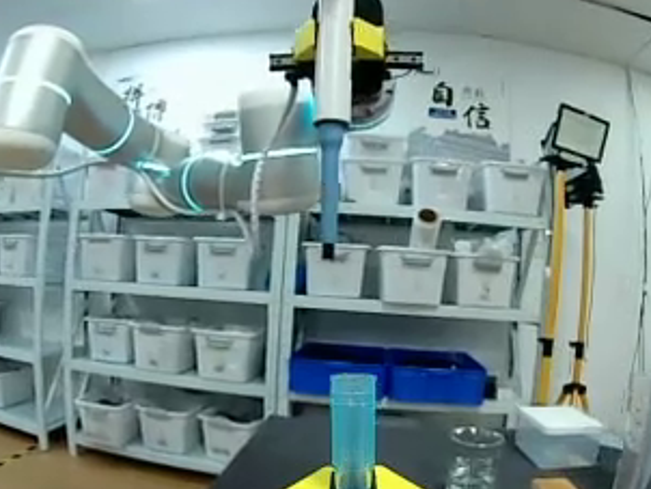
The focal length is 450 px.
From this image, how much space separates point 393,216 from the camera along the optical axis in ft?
6.571

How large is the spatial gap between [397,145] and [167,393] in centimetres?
177.9

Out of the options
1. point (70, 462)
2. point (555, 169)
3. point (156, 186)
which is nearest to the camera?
point (156, 186)

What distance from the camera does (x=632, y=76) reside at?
238.2 centimetres

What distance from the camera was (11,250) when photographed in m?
2.167

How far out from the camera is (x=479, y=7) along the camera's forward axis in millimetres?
2225

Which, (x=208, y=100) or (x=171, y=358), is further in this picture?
(x=208, y=100)

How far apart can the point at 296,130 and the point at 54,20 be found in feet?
9.472

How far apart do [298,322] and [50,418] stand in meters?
1.610

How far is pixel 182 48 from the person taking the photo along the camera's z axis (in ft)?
9.071

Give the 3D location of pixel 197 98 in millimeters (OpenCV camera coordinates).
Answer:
(-811, -942, 2709)

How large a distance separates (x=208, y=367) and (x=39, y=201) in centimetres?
136.7

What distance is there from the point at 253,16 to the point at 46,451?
2802 mm

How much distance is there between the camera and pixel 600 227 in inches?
91.17

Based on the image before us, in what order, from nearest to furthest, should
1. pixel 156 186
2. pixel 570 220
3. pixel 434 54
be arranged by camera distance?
pixel 156 186 → pixel 570 220 → pixel 434 54

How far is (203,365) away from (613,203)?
2436mm

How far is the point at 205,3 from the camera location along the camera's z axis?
93.93 inches

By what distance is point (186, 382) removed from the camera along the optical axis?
1994mm

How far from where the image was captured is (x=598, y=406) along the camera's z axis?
7.197 ft

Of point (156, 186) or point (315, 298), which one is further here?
point (315, 298)

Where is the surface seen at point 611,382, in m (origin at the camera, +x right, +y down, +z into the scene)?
(1.678, 0.765, 2.199)

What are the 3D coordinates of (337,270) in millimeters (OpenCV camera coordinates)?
(51, 112, 1985)
